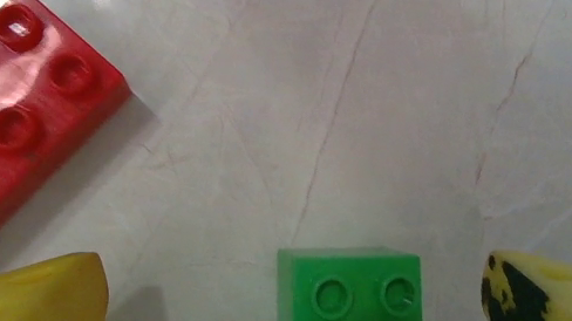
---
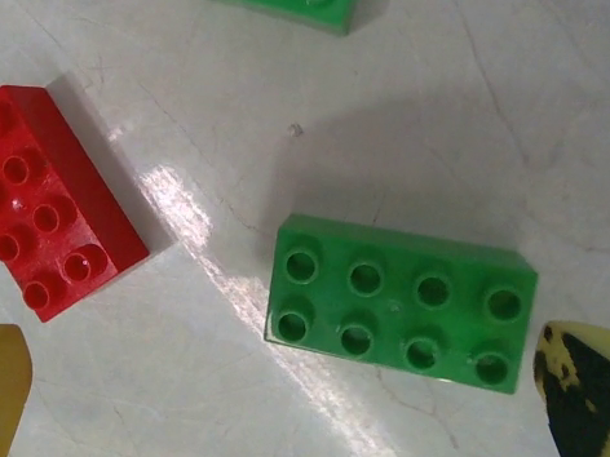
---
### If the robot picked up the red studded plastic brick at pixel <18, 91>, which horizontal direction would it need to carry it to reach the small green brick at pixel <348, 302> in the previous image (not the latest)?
Right.

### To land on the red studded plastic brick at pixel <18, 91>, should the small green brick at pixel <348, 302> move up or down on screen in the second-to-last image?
Up.

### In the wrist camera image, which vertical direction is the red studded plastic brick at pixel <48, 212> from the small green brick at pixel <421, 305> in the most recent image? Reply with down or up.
Up.

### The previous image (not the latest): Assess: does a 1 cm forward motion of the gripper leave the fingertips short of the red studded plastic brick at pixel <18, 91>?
Yes.

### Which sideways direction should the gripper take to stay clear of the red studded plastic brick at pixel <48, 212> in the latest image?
Right.

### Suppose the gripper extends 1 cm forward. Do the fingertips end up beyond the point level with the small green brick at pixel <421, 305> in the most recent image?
No.

